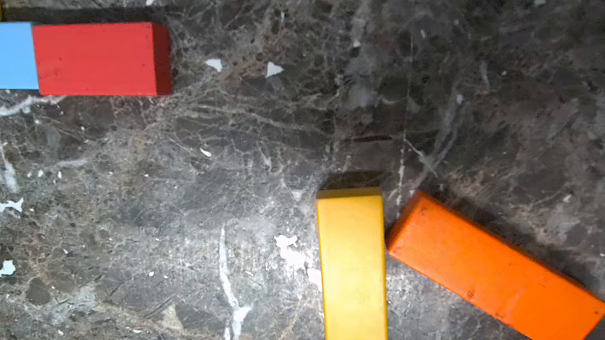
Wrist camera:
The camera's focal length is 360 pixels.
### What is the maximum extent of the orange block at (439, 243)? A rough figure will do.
About 0.09 m.

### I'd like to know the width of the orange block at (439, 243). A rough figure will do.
0.03 m, roughly.

